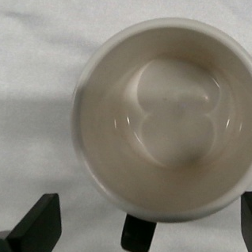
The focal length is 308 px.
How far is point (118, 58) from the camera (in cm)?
19.4
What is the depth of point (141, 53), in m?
0.210
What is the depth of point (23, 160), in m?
0.230
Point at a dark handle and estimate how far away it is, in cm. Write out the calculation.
Location: (138, 234)
Opposite edges: (122, 230), (151, 240)
Size in the image = sqrt((151 - 122)**2 + (240 - 230)**2) = 31 px
True size ~ 1.7 cm
Distance = focal length * true size / size in the image = 308 * 1.7 / 31 = 16.9 cm
